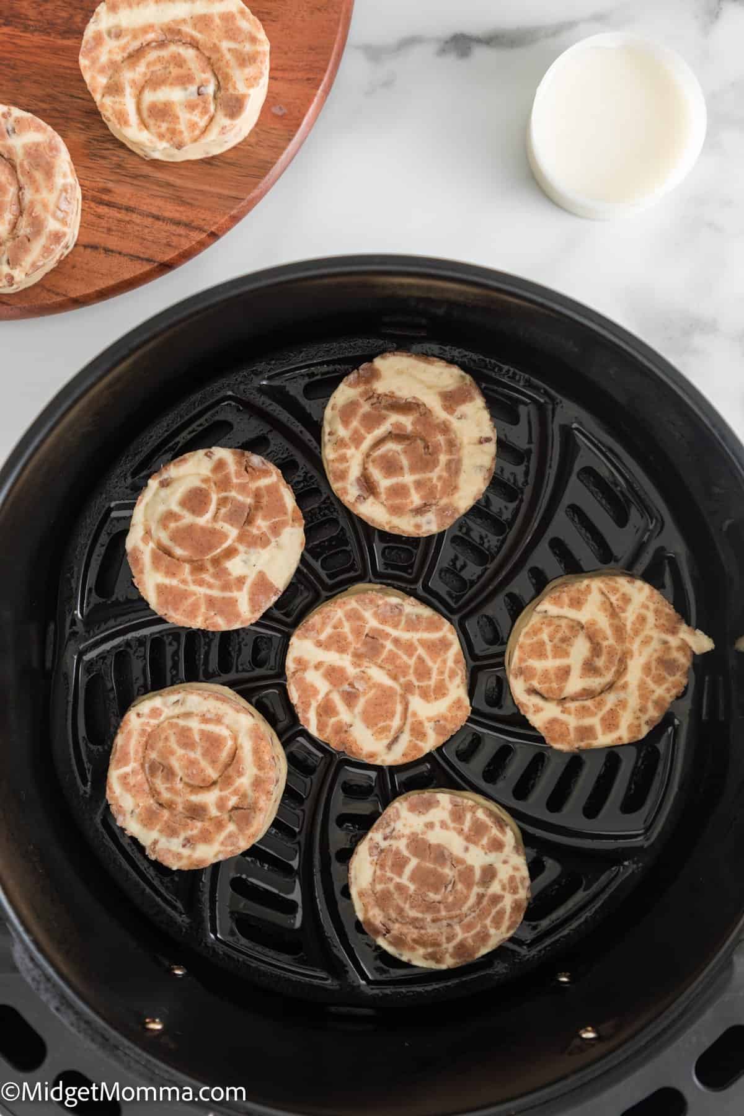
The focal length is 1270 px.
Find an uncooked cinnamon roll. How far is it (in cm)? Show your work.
Pixel: (598, 659)
Opposite edges: (513, 695), (685, 624)
Apparent span = sqrt((685 - 513)**2 + (695 - 624)**2) = 186 px
Real span ~ 6.2 cm
Depth = focal length * real span / apparent span = 1270 * 6.2 / 186 = 42.3 cm
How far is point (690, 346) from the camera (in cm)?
44.3
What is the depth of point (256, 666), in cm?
43.8
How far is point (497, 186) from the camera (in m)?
0.438
